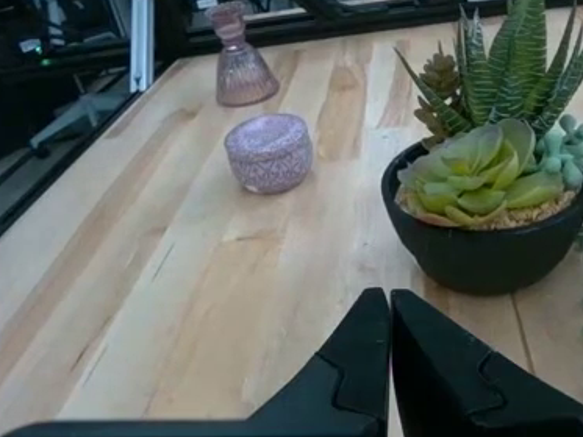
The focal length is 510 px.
Prompt: How far is the spot at (369, 78) away from the spot at (130, 170) (cm)?
Response: Approx. 25.2 cm.

Prompt: What is the true 3D distance from the spot at (368, 239) to the spot at (2, 130) (cm)?
Response: Approx. 277.3 cm.

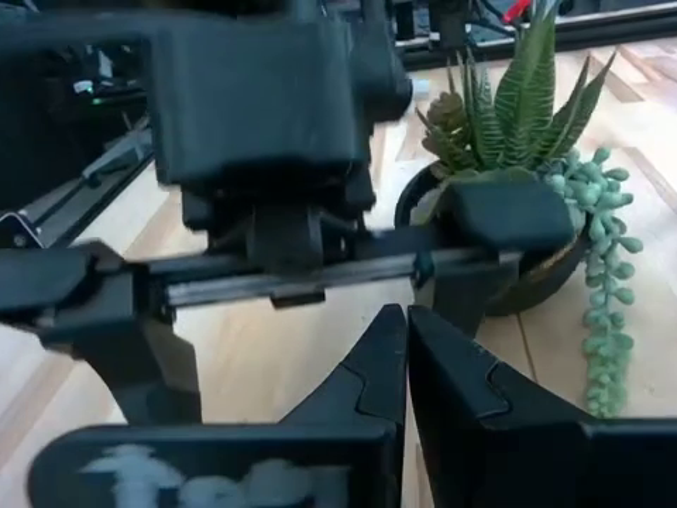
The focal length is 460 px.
Prompt: How far is the spot at (213, 126) away from the spot at (220, 71) (cm)?
Response: Approx. 1.2 cm.

Prompt: What is the true 3D distance from the spot at (23, 470) to the spot at (226, 312) (cm)?
Response: Approx. 12.8 cm.

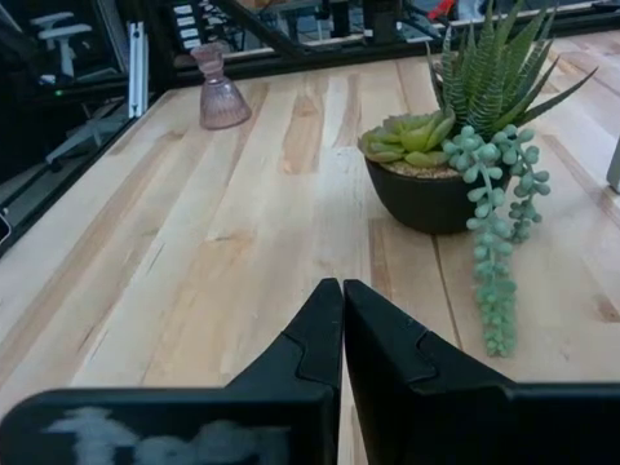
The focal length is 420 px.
Prompt: How far is the spot at (411, 41) away from the spot at (43, 105) (cm)?
Response: Approx. 63.8 cm.

Prompt: What is the true 3D distance from the spot at (403, 304) to the spot at (111, 173) (cm)?
Response: Approx. 36.5 cm.

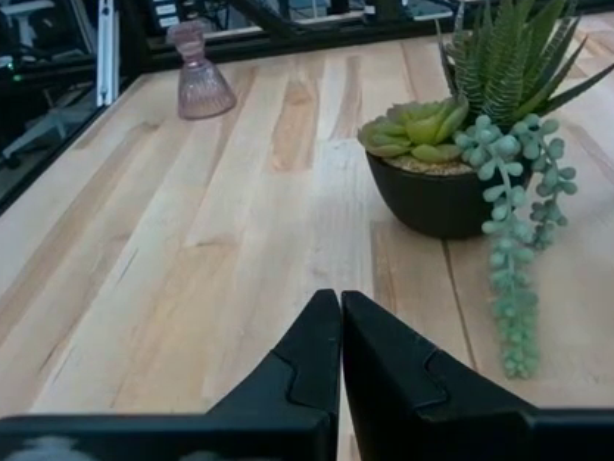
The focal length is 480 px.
Prompt: How far is the spot at (147, 230) away from the spot at (386, 273) (cm)?
Response: Approx. 18.6 cm.

Prompt: What is the true 3D distance from the spot at (180, 302) to the spot at (588, 315) (cm)?
Response: Approx. 22.4 cm.

